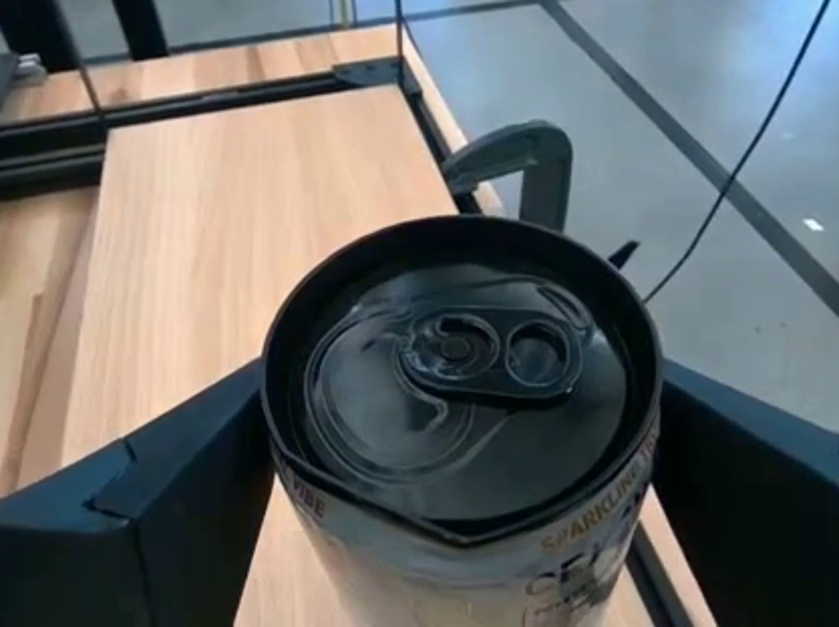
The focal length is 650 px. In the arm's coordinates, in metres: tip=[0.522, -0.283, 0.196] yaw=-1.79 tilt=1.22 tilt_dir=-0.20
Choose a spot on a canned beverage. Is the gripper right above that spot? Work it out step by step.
Canned beverage: at (457, 404)
Going straight down, the gripper lands at: (466, 378)
Error right in the image ≈ -0.004 m
Error up in the image ≈ -0.016 m
Image right, in the arm's axes = (cos(yaw), sin(yaw)) = (cos(-1.79), sin(-1.79)) = (-0.217, -0.976)
Image up, in the arm's axes = (-sin(yaw), cos(yaw)) = (0.976, -0.217)
Move = error right * image right + error up * image up = -0.004 * (-0.217, -0.976) + (-0.016) * (0.976, -0.217) = (-0.015, 0.007) m
Target = tip + move = (0.522, -0.283) + (-0.015, 0.007) = (0.507, -0.276) m
Distance to move = sqrt((-0.015)^2 + 0.007^2) = 0.017 m
Lined up (within 0.02 m)? 0.017 < 0.02, so yes
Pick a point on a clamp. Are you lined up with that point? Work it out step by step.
Clamp: at (520, 165)
Going straight down, the gripper lands at: (466, 378)
Error right in the image ≈ 0.057 m
Error up in the image ≈ 0.287 m
Image right, in the arm's axes = (cos(yaw), sin(yaw)) = (cos(-1.79), sin(-1.79)) = (-0.217, -0.976)
Image up, in the arm's axes = (-sin(yaw), cos(yaw)) = (0.976, -0.217)
Move = error right * image right + error up * image up = 0.057 * (-0.217, -0.976) + 0.287 * (0.976, -0.217) = (0.268, -0.118) m
Target = tip + move = (0.522, -0.283) + (0.268, -0.118) = (0.790, -0.401) m
Distance to move = sqrt(0.268^2 + (-0.118)^2) = 0.293 m
Lined up (within 0.02 m)? 0.293 >= 0.02, so no
